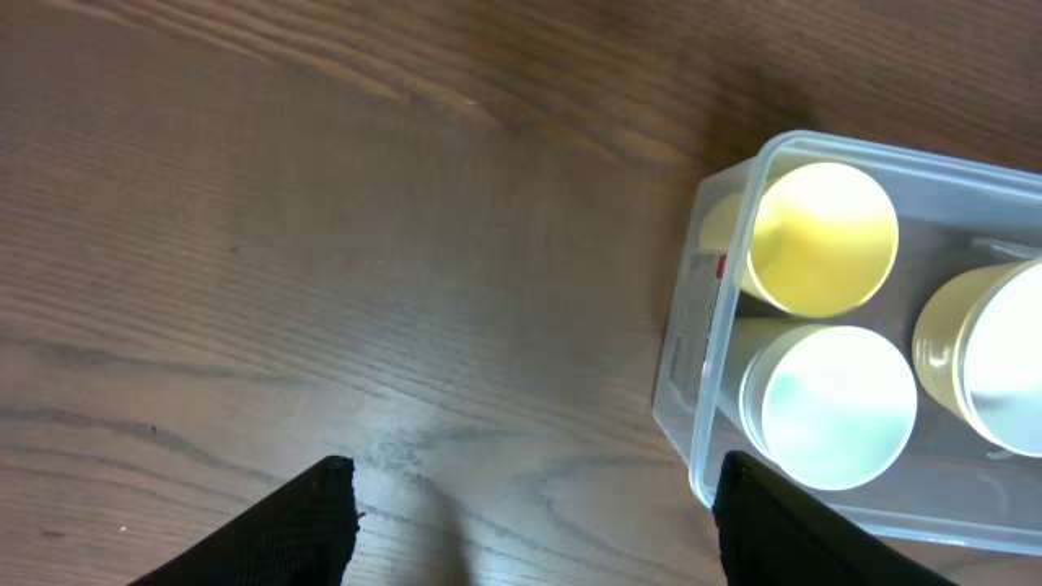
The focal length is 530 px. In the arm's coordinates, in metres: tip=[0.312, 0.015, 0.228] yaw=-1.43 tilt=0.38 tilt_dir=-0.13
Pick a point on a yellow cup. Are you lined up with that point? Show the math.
Yellow cup: pixel (823, 251)
Where the gripper would land: (482, 314)
Gap right in the image ≈ 0.189 m
Gap up in the image ≈ 0.041 m
Image right, in the arm's axes = (cos(yaw), sin(yaw)) = (cos(-1.43), sin(-1.43)) = (0.140, -0.990)
Image up, in the arm's axes = (-sin(yaw), cos(yaw)) = (0.990, 0.140)
Move = gap right * image right + gap up * image up = 0.189 * (0.140, -0.990) + 0.041 * (0.990, 0.140) = (0.067, -0.181) m
New position = tip + move = (0.312, 0.015) + (0.067, -0.181) = (0.379, -0.166) m
Distance to move = sqrt(0.067^2 + (-0.181)^2) = 0.193 m
Lined up (within 0.02 m)? 0.193 >= 0.02, so no
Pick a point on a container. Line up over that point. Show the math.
Container: pixel (956, 490)
Where the gripper would land: (482, 314)
Gap right in the image ≈ 0.338 m
Gap up in the image ≈ -0.129 m
Image right, in the arm's axes = (cos(yaw), sin(yaw)) = (cos(-1.43), sin(-1.43)) = (0.140, -0.990)
Image up, in the arm's axes = (-sin(yaw), cos(yaw)) = (0.990, 0.140)
Move = gap right * image right + gap up * image up = 0.338 * (0.140, -0.990) + (-0.129) * (0.990, 0.140) = (-0.080, -0.353) m
New position = tip + move = (0.312, 0.015) + (-0.080, -0.353) = (0.232, -0.338) m
Distance to move = sqrt((-0.080)^2 + (-0.353)^2) = 0.362 m
Lined up before moving (within 0.02 m)? 0.362 >= 0.02, so no
